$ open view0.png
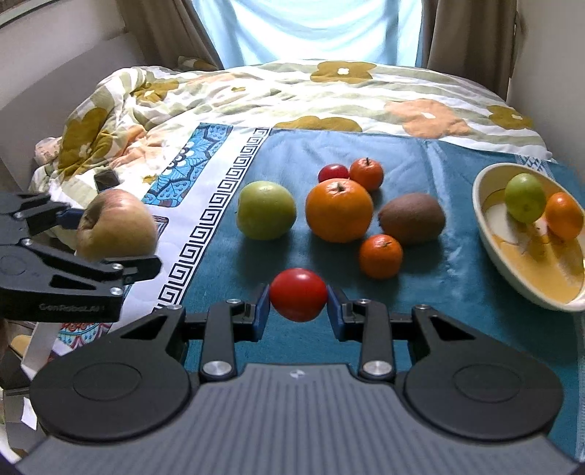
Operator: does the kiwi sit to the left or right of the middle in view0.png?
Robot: Right
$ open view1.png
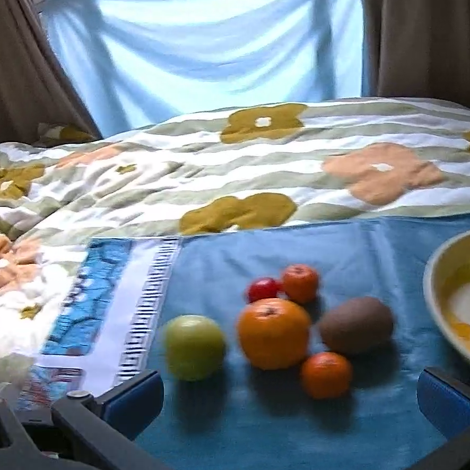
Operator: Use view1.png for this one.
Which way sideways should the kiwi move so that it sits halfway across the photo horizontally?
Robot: Left
